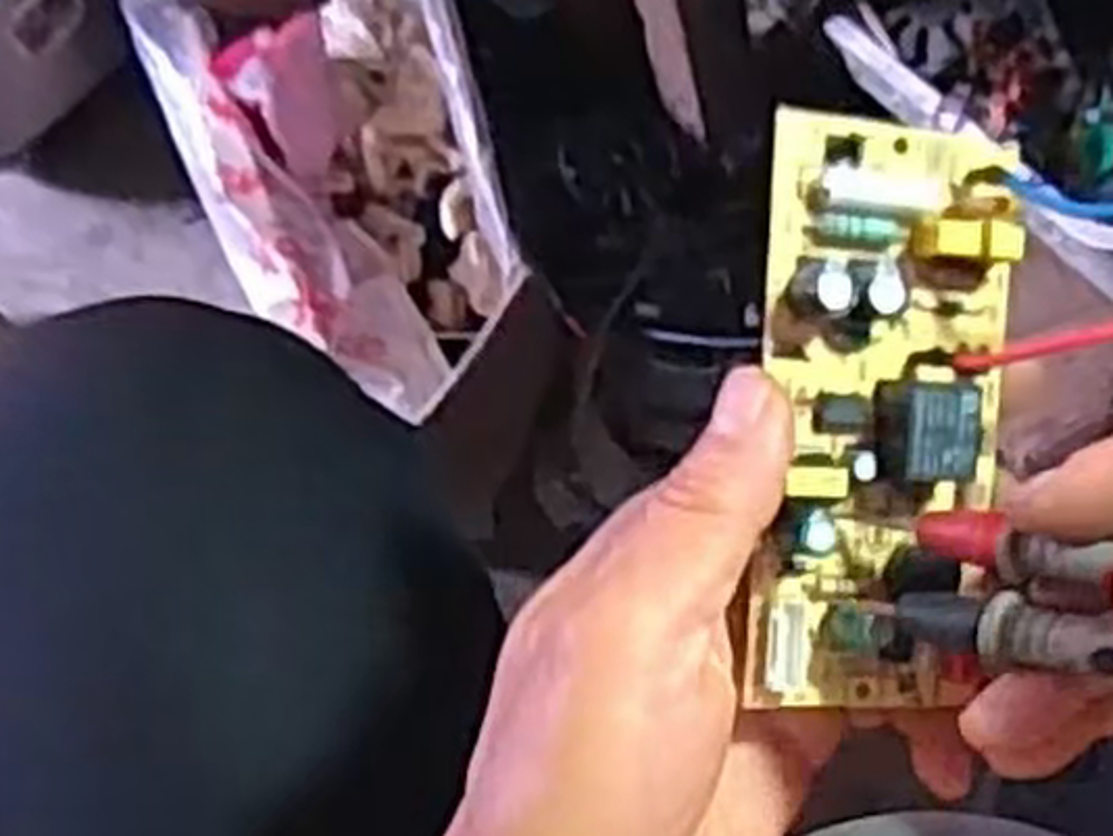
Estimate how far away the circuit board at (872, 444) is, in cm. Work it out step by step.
Edges: (901, 125), (861, 711)
True size ≈ 11.2 cm
Size in the image = √((901 - 861)² + (711 - 125)²) = 587 px
Focal length ≈ 1550 px
Distance = focal length · true size / size in the image = 1550 · 11.2 / 587 = 29.6 cm
